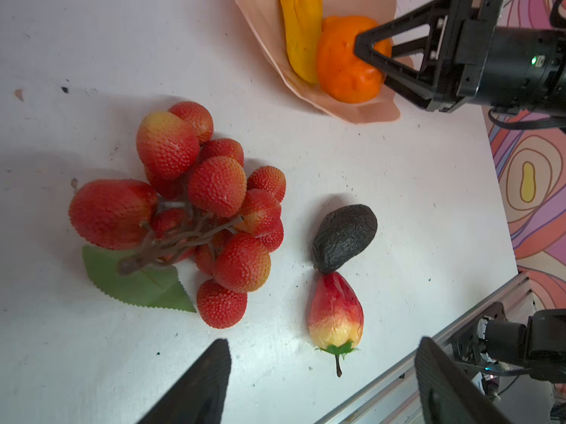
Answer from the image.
(1) the dark pebbled plastic avocado seen at <349, 227> how wide
Solution: 5.1cm.
(2) Of the two, the strawberry seen at <112, 206> and the fruit bowl seen at <369, 0>, which one is farther back?
Solution: The fruit bowl.
(3) For this image, determine the depth of the orange seen at <351, 80>.
Solution: 28.1cm.
